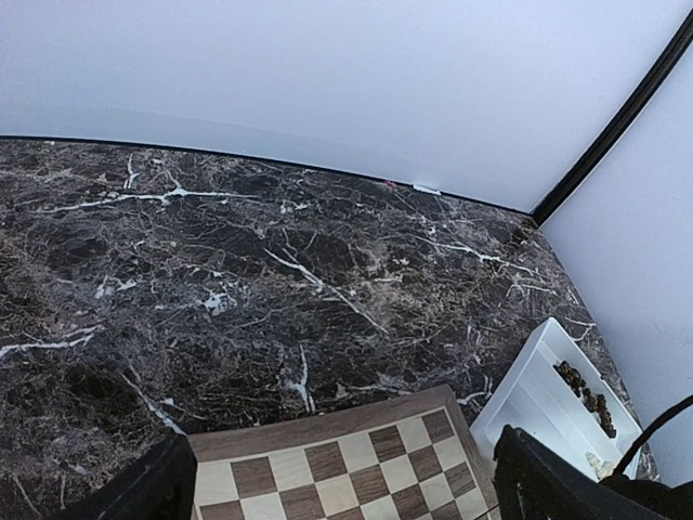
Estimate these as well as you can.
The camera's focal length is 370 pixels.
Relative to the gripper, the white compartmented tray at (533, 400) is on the right.
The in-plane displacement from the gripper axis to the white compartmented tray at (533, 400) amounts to 0.258 meters to the right and 0.255 meters down.
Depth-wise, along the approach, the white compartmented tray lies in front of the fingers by 0.253 meters.
